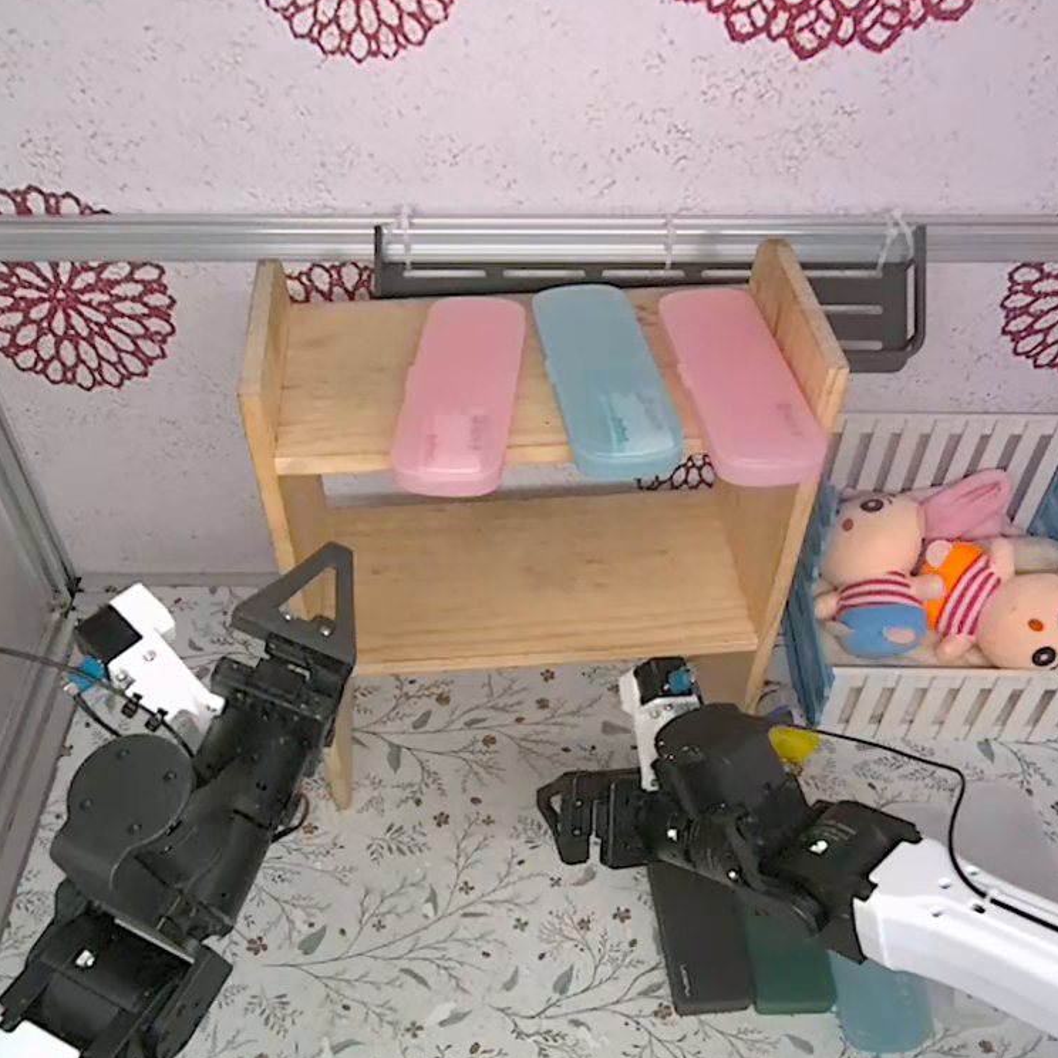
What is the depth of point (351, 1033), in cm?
89.7
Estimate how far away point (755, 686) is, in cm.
94.2
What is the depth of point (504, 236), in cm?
94.5
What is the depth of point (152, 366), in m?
1.069
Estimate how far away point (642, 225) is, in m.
0.945
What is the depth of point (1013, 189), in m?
0.946
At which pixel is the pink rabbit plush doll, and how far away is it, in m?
(875, 602), 1.070 m
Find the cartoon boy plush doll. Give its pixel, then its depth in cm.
(983, 612), 105.1 cm
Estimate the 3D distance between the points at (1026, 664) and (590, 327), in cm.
55.7
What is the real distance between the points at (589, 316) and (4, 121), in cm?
52.6
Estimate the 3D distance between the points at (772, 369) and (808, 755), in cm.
43.7
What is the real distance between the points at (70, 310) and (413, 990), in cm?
71.8
